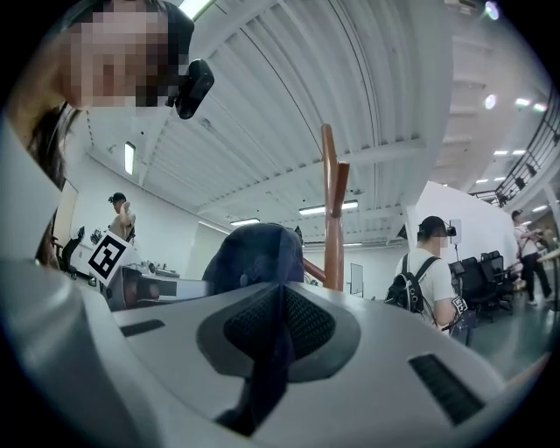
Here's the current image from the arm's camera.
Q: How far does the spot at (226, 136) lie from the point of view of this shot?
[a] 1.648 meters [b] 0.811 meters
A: a
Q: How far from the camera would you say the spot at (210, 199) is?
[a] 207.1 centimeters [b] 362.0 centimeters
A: b
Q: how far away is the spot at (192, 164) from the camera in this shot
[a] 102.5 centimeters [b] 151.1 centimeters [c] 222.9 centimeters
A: c
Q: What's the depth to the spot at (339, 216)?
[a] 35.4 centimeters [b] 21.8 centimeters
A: b
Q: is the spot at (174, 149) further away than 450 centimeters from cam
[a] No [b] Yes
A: a
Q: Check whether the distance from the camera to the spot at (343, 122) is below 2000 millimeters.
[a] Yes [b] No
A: a
